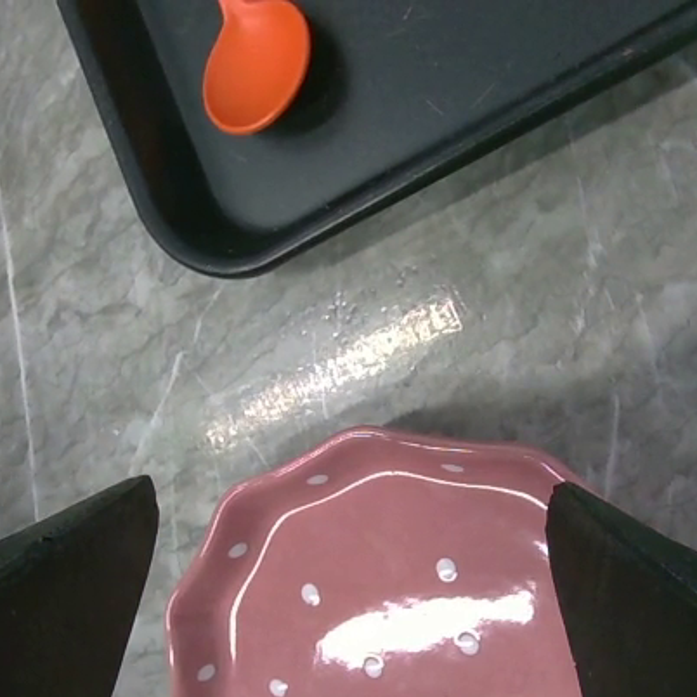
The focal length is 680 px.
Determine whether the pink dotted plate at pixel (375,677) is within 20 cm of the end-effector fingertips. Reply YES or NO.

YES

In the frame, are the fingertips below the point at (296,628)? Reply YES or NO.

NO

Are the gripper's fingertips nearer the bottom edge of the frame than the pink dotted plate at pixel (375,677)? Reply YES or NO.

NO

